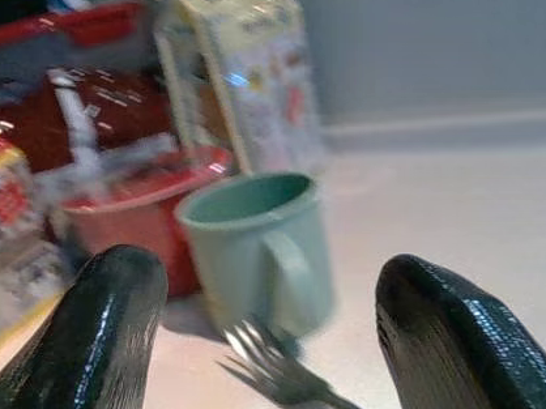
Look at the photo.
- distance camera the spot at 80,63
(in m)
- 0.511 metres
- distance camera the spot at 297,305
(in m)
- 0.296 metres
- distance camera the spot at 137,178
(in m)
- 0.415 metres
- distance camera the spot at 105,331
(in m)
- 0.067 metres
